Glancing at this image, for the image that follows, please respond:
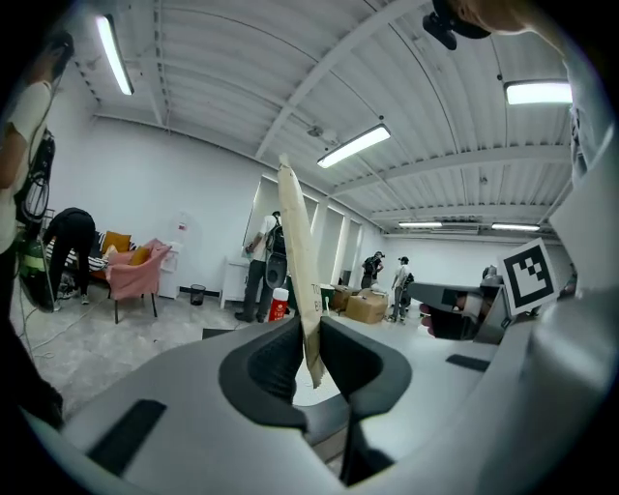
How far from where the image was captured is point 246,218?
8.630 ft

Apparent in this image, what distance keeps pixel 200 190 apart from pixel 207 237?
0.830 meters

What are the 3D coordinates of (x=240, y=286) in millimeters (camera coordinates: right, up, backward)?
(-1109, -627, -2163)

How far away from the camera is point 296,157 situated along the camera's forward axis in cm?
251.6

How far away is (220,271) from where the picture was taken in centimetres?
238.4

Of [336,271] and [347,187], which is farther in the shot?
[336,271]

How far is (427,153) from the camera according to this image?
5.059 ft

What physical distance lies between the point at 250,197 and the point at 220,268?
1.446m

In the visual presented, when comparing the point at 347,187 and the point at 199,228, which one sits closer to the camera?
the point at 199,228

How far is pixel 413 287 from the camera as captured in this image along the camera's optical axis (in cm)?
18.6

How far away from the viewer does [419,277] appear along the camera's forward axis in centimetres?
403.8

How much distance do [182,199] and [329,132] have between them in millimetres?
2495

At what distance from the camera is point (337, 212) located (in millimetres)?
4067

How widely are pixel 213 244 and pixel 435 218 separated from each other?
550.1 cm

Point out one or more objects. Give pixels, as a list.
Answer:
- box (300, 260)

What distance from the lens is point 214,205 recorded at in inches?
89.33

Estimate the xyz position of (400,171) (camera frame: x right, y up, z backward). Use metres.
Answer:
(1.516, 1.268, -2.043)
